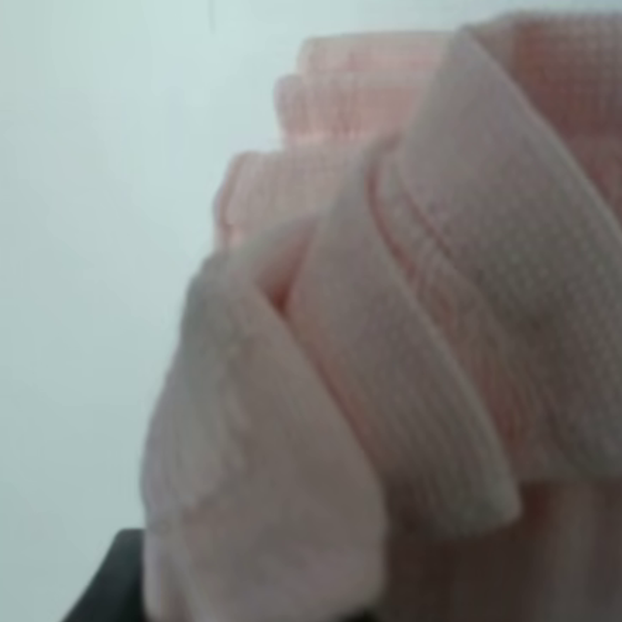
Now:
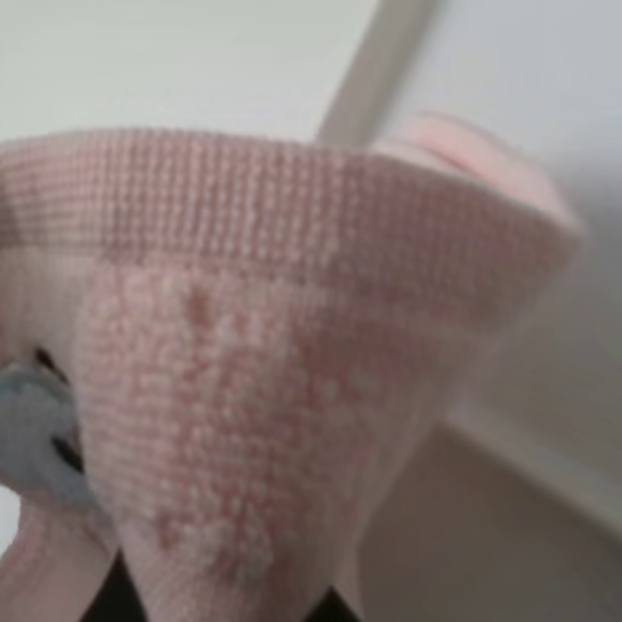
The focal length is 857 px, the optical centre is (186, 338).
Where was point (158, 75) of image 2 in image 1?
out of view
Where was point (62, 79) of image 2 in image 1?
out of view
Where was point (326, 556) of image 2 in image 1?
moved
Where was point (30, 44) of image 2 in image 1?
out of view
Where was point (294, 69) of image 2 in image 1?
out of view
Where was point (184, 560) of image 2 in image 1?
moved
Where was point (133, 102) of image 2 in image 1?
out of view
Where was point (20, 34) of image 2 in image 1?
out of view
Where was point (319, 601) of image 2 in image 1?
on the gripper
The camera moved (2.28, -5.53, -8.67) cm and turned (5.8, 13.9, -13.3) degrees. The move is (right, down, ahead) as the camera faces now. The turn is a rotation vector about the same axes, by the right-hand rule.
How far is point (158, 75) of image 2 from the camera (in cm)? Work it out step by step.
Same point in image 1: out of view, so can't triangulate
Estimated depth ≈ 27.0 cm
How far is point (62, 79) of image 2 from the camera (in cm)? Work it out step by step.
Same point in image 1: out of view, so can't triangulate
Estimated depth ≈ 29.7 cm
